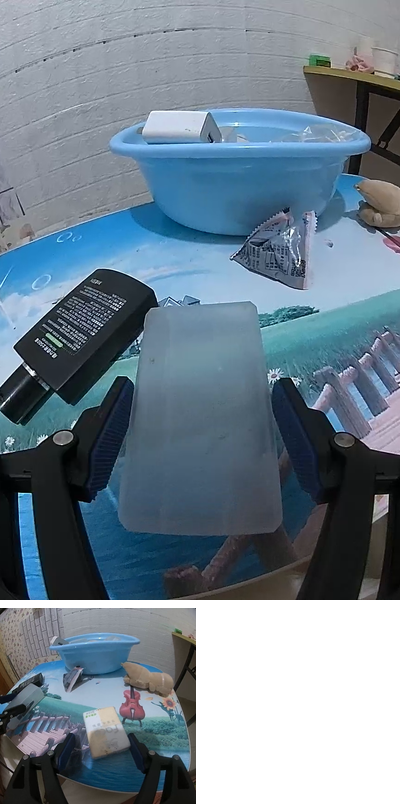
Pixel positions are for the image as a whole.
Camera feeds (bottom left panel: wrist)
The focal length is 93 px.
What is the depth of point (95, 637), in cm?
28.5
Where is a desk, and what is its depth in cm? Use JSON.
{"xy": [155, 728], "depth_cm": 12.8}
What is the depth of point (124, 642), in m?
0.135
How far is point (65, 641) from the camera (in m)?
0.167
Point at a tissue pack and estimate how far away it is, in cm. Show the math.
Position in the image: (106, 734)
Opposite edges: (87, 736), (123, 727)
Span in the image = sqrt((123 - 87)^2 + (736 - 727)^2) = 37 px
Actual span: about 4.5 cm
Distance = focal length * actual span / span in the image = 93 * 4.5 / 37 = 11.3 cm
